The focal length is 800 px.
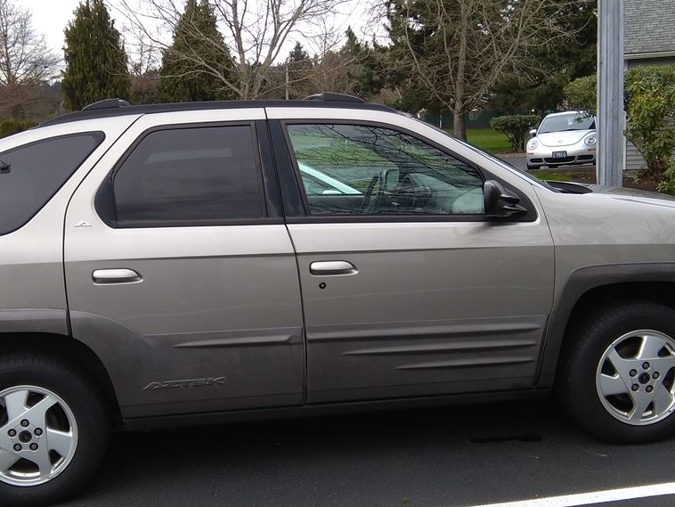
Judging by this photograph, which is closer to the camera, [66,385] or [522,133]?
[66,385]

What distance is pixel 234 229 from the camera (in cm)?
372

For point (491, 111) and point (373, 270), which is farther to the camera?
point (491, 111)

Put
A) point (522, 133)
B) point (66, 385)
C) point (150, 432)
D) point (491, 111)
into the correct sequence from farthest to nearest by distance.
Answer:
point (491, 111) → point (522, 133) → point (150, 432) → point (66, 385)

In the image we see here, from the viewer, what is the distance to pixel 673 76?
31.2 ft

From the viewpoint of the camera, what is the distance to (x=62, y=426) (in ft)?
11.9

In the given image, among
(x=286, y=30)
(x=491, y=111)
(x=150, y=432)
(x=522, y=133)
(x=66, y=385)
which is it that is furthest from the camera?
(x=491, y=111)

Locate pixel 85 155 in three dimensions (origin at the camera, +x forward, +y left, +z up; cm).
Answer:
(375, 120, 47)

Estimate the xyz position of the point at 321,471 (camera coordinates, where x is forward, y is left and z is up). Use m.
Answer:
(4.03, 0.09, -1.10)

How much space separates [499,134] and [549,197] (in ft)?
132

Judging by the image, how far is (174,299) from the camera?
3602 mm

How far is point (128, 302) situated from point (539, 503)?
2053 mm

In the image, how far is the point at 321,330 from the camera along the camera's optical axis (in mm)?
3784

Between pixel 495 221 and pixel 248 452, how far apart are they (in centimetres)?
178

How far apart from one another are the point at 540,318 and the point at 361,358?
0.93 meters

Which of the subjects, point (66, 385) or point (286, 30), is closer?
point (66, 385)

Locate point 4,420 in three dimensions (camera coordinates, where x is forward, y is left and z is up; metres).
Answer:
(3.56, 1.53, -0.76)

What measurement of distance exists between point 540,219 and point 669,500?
1.40m

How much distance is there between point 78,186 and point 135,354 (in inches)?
32.6

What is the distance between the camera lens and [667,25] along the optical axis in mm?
21289

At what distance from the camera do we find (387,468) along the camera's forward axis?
13.4ft

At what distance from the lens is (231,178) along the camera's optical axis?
3837mm

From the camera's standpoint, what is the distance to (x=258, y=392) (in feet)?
12.5
